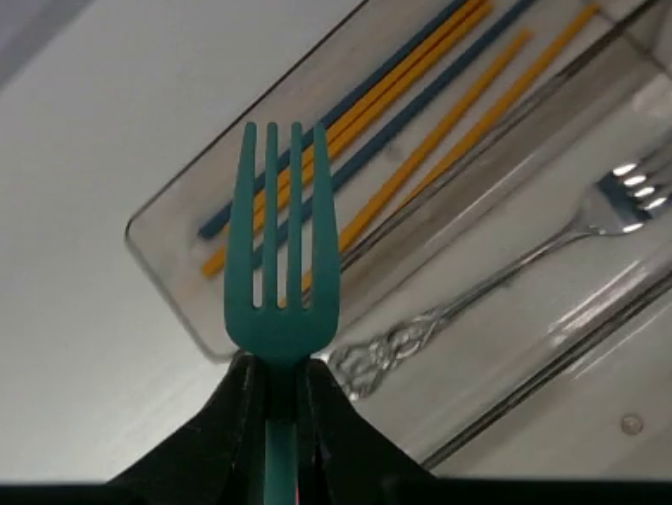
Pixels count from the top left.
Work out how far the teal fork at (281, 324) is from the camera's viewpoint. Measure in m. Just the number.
0.138

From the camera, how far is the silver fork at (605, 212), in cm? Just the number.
30.4

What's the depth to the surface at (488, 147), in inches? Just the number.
12.6

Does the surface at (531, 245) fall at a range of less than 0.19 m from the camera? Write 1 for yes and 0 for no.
0

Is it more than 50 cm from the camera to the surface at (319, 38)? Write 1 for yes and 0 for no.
0

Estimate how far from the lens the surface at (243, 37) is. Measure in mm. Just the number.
358

